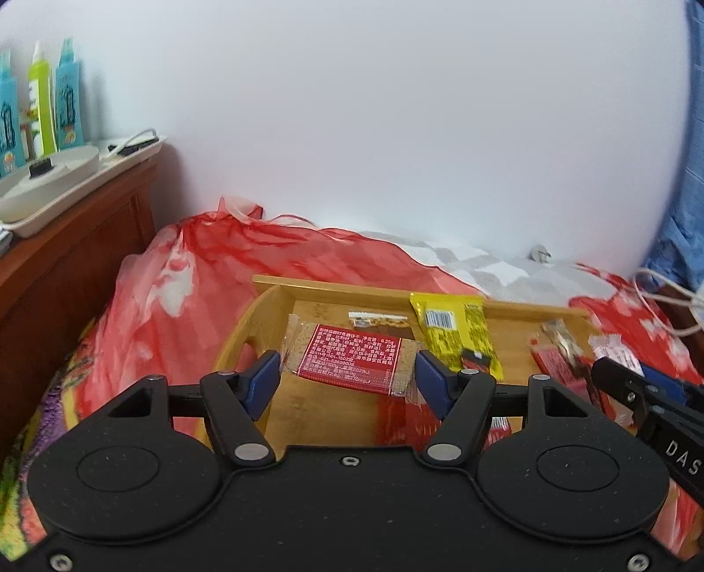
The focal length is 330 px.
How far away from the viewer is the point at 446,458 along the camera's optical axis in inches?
2.27

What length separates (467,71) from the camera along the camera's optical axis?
36.9 cm

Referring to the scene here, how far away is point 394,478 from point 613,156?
623mm

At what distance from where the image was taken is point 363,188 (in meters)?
0.48

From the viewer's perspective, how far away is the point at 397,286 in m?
0.36

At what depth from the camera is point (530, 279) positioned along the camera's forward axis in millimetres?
426

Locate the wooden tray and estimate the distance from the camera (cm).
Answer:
(334, 288), 30.4 cm

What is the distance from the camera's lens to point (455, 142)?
43.3cm

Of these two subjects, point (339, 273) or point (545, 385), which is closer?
point (545, 385)

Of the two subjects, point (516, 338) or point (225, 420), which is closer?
point (225, 420)

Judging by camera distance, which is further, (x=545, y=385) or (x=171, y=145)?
(x=171, y=145)

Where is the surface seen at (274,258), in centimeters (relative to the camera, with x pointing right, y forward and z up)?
(-8.9, 38.2, 2.2)

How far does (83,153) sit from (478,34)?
1.776 ft

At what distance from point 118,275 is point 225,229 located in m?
0.16

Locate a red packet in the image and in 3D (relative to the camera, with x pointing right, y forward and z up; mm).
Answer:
(349, 359), at (0, 158, -40)

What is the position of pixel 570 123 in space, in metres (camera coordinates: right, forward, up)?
(0.347, 0.389, 0.242)

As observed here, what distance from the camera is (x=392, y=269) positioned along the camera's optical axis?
39.2 cm

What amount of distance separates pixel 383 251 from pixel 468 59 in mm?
299

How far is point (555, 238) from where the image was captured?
50.9cm
